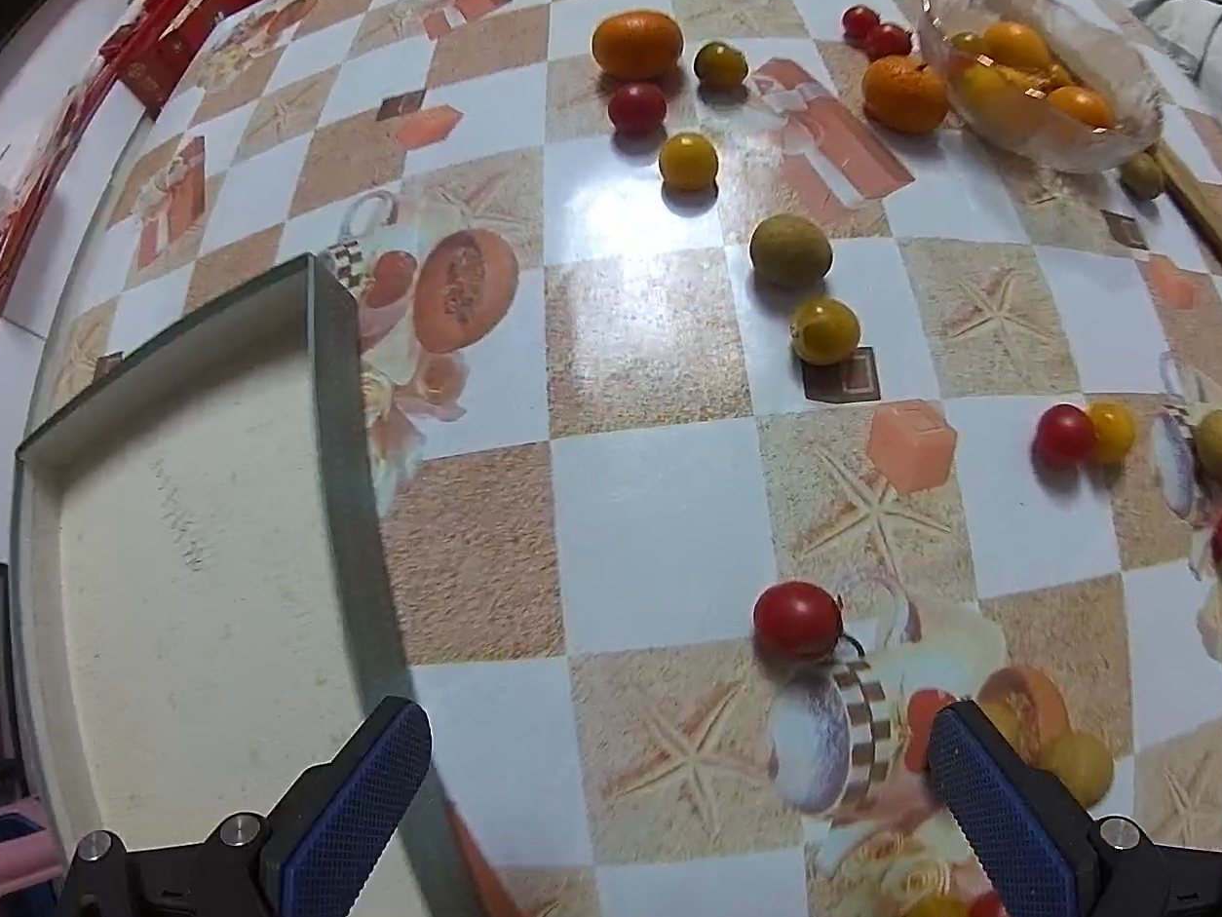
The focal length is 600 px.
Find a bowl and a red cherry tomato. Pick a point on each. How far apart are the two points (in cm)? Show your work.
Bowl: at (1047, 133), depth ~ 16.4 cm
Red cherry tomato: at (797, 618), depth ~ 15.4 cm
Difference across the image ~ 21.2 cm
Depth difference = 16.4 - 15.4 = 1.0 cm
Straight-line distance = sqrt(difference across the image**2 + depth difference**2) = sqrt(21.2**2 + 1.0**2) = 21.2 cm
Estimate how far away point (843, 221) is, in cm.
19.4
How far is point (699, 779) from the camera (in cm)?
16.4
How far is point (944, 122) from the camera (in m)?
0.20
